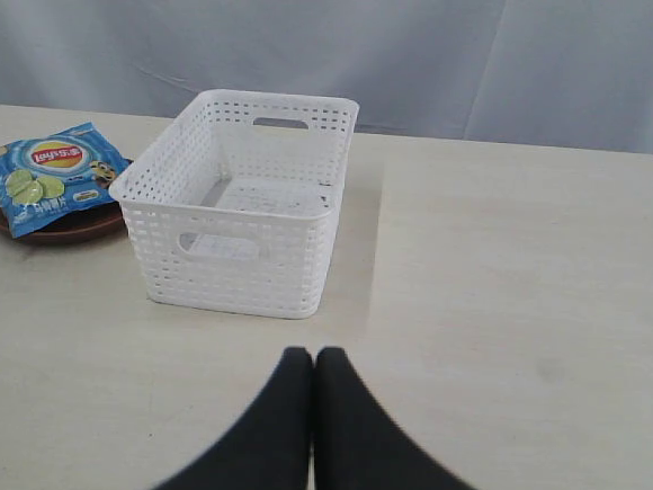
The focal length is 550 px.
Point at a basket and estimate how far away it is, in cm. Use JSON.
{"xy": [193, 186], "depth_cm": 49.1}
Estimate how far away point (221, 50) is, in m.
0.980
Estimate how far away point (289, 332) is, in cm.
37.6
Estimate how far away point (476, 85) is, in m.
0.940
